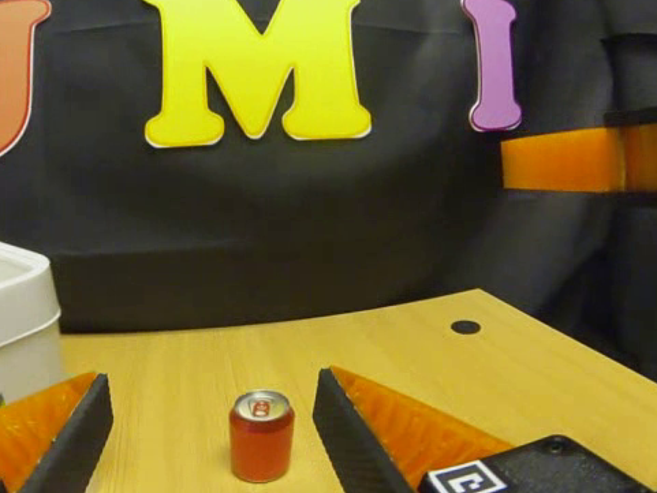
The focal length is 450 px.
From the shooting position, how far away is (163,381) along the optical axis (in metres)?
0.571

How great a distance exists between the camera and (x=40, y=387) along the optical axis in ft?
0.846

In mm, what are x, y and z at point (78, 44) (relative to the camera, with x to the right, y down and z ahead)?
(-344, -328, 484)

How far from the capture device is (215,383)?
58.4 cm

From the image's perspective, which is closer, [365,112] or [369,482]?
[369,482]

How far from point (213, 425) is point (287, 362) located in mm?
181

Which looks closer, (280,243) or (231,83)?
(231,83)

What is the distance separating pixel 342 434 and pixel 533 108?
2.862ft

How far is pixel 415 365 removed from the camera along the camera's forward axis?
0.681m

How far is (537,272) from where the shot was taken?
3.031ft

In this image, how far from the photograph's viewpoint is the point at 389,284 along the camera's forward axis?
80.8 centimetres

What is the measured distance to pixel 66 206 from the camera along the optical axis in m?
0.548

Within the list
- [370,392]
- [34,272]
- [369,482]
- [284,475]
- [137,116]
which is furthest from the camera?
[137,116]

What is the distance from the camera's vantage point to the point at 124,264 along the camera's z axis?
60.8 centimetres

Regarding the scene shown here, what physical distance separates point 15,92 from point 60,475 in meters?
0.625

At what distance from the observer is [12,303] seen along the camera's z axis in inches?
9.05

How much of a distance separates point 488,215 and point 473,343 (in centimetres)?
27.9

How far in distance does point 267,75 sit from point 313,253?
32.9 centimetres

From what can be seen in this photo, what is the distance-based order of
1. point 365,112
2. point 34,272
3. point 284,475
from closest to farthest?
point 34,272
point 284,475
point 365,112

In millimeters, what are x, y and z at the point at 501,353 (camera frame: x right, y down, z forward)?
(316, 216, 719)

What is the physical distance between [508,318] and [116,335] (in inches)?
29.05

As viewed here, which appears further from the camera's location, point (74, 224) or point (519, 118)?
point (519, 118)

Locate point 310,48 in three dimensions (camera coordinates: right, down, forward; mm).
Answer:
(-14, -341, 607)
